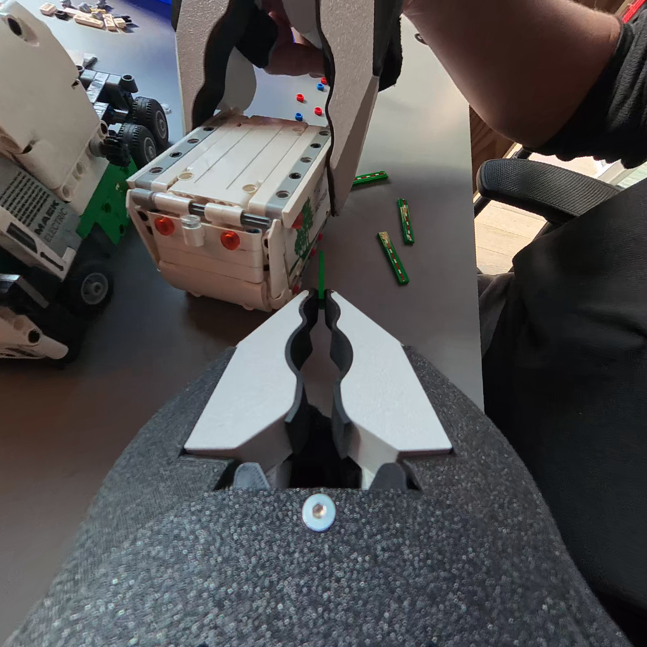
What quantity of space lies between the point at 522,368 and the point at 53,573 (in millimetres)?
355

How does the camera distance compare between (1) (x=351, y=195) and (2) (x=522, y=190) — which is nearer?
(1) (x=351, y=195)

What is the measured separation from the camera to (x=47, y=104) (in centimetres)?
11.3

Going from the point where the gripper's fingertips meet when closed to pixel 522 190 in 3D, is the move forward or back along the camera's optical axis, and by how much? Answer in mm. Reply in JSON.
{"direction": "forward", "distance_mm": 204}

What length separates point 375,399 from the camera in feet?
0.253

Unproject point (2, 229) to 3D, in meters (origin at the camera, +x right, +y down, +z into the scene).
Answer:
(-0.114, -0.034, 0.097)

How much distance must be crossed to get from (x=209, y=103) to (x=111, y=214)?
0.085 m

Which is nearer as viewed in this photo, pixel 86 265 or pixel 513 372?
pixel 86 265

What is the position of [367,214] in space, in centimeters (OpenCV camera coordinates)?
(3.7, -9.2, 23.0)

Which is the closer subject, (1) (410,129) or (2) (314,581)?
(2) (314,581)

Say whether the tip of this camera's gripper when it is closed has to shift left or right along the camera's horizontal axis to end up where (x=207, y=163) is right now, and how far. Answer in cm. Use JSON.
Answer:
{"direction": "left", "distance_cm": 5.6}

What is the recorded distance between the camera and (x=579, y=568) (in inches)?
7.93

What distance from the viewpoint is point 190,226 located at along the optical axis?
0.371 ft

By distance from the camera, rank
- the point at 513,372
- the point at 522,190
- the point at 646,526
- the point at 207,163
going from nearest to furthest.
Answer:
the point at 207,163 → the point at 646,526 → the point at 513,372 → the point at 522,190

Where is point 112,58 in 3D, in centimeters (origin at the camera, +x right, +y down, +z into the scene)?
(-20.0, -25.1, 25.7)

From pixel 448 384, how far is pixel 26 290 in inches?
5.92

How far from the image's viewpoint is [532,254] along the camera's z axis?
325 millimetres

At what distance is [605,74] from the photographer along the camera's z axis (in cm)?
23.2

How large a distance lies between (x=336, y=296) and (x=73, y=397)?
5.65 inches

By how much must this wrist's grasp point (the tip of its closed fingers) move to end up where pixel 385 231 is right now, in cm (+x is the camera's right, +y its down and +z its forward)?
(5.1, -6.2, 7.2)

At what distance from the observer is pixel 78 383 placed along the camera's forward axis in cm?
14.1

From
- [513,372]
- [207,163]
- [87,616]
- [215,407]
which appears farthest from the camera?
[513,372]

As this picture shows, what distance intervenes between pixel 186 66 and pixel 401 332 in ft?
0.641

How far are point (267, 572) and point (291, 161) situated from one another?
0.151 m

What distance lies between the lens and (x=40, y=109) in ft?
0.359

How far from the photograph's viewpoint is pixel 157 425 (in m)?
0.069

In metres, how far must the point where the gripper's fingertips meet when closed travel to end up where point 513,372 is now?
0.243
